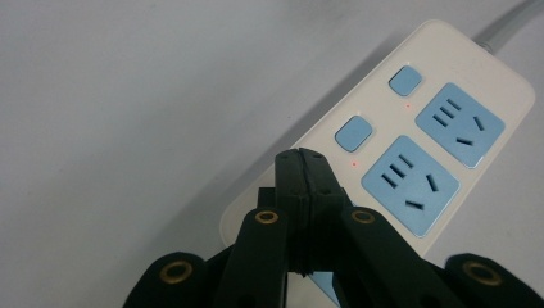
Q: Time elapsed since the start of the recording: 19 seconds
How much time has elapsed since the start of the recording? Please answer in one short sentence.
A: The elapsed time is 19 seconds.
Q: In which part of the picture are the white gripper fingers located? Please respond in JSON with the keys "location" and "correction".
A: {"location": "bottom centre", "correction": "The gripper fingers are black, not white."}
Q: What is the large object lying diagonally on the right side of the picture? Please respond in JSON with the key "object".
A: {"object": "power strip"}
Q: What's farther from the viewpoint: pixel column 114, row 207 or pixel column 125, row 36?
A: Pixel column 125, row 36.
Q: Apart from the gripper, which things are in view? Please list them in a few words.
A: Power strip, its cable, pale surface
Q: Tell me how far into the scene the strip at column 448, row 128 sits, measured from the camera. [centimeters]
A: ~13.2 centimetres.
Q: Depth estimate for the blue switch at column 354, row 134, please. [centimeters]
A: ~12.8 centimetres.
